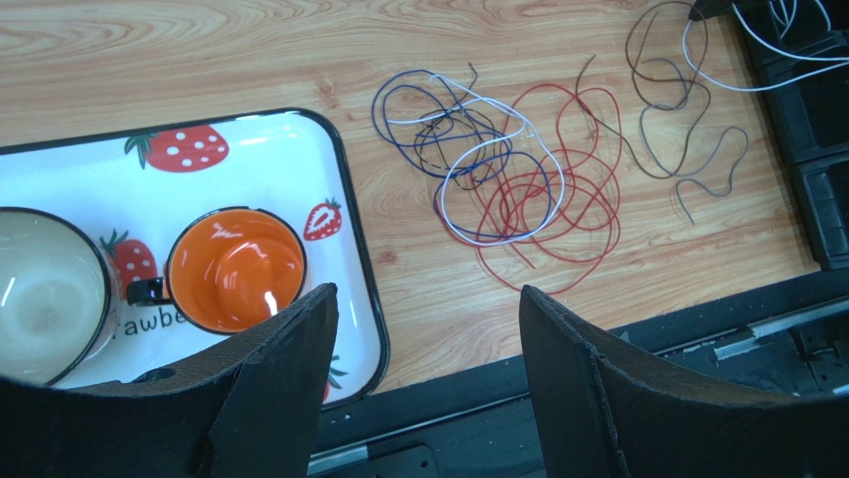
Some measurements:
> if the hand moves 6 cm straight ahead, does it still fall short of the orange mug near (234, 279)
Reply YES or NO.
YES.
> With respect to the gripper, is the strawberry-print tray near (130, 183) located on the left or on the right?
Left.
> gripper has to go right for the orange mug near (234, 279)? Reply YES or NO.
NO.
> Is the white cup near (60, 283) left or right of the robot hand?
Left.
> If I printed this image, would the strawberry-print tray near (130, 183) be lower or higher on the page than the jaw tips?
Higher.
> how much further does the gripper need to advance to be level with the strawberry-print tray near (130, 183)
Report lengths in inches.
Roughly 7.5 in.
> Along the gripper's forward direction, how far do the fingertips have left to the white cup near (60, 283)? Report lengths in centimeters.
Roughly 10.5 cm.
